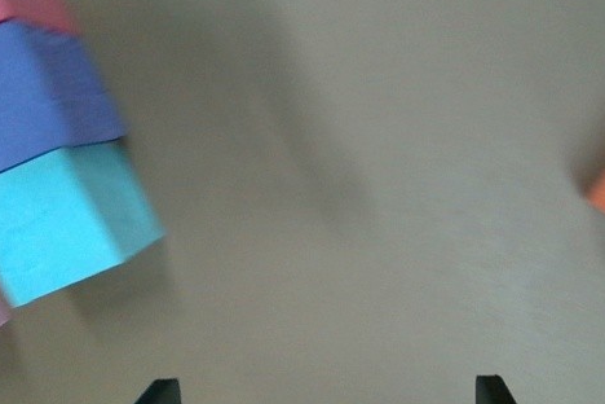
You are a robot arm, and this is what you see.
Is the left half of the image free of the turquoise block at [67, 214]?
A. no B. yes
Answer: A
For the slowest grab of the turquoise block at [67, 214], should the gripper parked at the right or left edge of the picture be used?
A. right B. left
Answer: A
